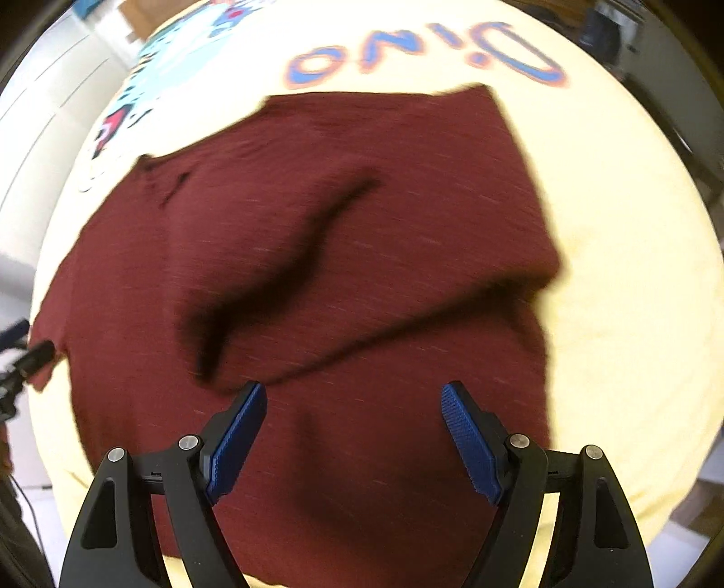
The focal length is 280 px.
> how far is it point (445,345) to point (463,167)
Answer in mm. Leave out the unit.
103
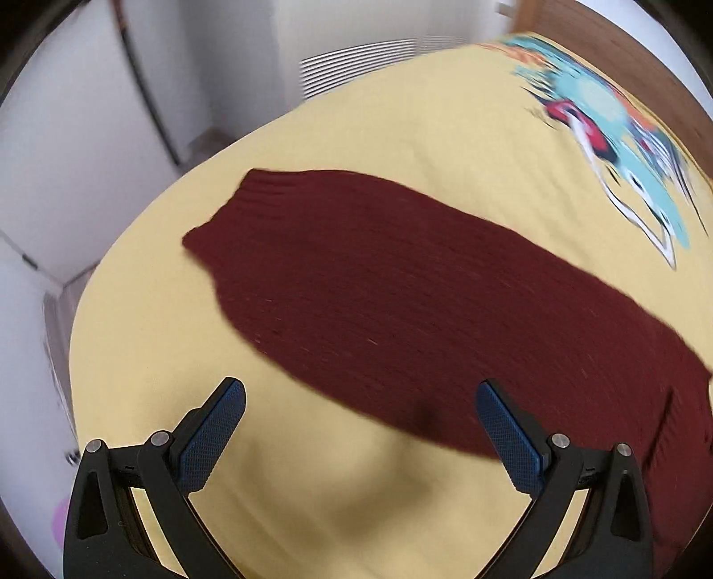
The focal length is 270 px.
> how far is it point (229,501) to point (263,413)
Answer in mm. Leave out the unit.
59
